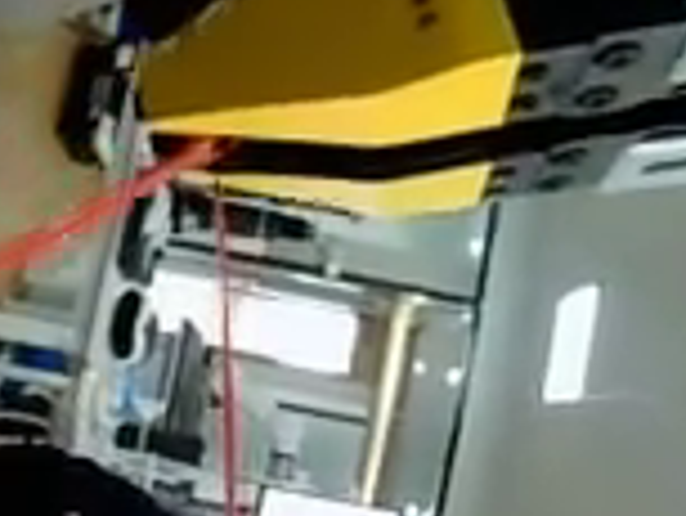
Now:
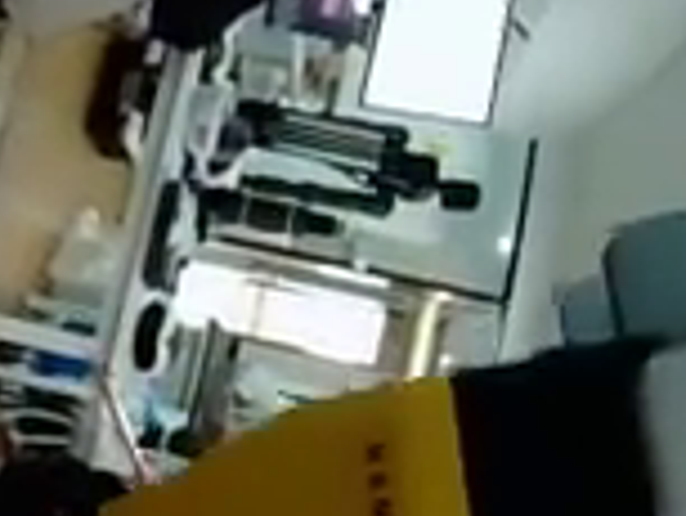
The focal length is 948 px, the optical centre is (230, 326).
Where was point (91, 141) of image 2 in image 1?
[63, 145]
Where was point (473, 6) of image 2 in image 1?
out of view
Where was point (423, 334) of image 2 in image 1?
[397, 338]
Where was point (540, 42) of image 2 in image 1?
hidden
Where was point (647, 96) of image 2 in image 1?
hidden
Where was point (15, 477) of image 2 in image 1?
out of view
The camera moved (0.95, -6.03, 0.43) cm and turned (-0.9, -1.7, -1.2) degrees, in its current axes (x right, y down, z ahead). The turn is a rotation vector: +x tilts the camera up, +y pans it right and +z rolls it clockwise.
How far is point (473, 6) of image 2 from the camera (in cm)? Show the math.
Same point in image 1: out of view, so can't triangulate
Depth by eye ≈ 237.2 cm
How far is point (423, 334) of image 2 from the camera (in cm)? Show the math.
Same point in image 1: (397, 338)
Lens distortion: small
Corrected for the turn = (397, 338) rotated by (0.9, 1.7, 1.2) degrees = (426, 327)
Disparity in y = 327 − 334 = -7 px, too small to triangulate
Depth by eye ≈ 590.9 cm
